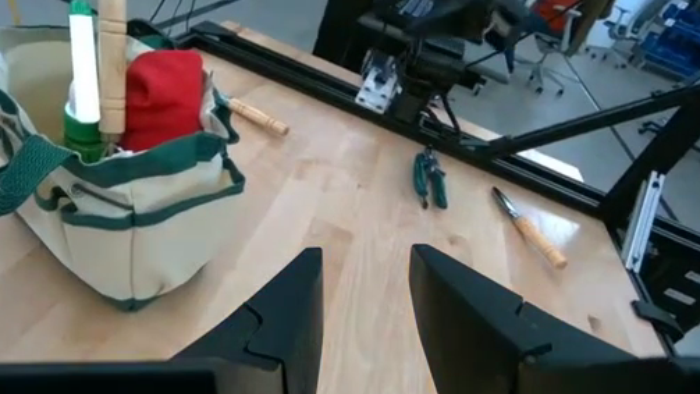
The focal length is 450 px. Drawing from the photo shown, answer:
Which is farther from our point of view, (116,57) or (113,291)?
(113,291)

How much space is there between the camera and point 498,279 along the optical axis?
20.73 inches

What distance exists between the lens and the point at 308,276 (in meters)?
0.087

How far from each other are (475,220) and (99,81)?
1.555 feet

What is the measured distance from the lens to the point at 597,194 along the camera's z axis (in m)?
0.775

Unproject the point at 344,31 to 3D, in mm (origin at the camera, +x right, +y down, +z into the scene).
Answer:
(-14, -377, 1015)

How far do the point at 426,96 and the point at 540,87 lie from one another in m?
4.195

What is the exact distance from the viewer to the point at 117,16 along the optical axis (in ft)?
0.888

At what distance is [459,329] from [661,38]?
21.793ft

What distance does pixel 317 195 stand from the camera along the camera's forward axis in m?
0.526

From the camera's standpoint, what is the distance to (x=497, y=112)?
3.455m

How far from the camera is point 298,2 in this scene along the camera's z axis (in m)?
4.063

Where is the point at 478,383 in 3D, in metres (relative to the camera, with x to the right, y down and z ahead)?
(0.020, 0.029, 0.073)

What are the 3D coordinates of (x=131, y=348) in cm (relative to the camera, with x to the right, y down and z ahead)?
(-15.2, 10.6, 30.6)

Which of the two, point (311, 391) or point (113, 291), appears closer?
point (311, 391)

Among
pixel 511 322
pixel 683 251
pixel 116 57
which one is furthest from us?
pixel 683 251

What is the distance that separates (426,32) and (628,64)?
634.5 cm

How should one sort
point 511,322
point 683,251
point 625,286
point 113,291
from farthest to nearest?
point 683,251 → point 625,286 → point 113,291 → point 511,322

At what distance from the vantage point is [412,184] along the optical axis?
62.0cm

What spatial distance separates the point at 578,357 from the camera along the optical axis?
0.196 ft

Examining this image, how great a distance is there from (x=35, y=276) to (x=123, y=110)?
0.476 feet

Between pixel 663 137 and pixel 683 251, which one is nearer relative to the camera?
pixel 663 137

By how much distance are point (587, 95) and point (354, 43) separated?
4.366m
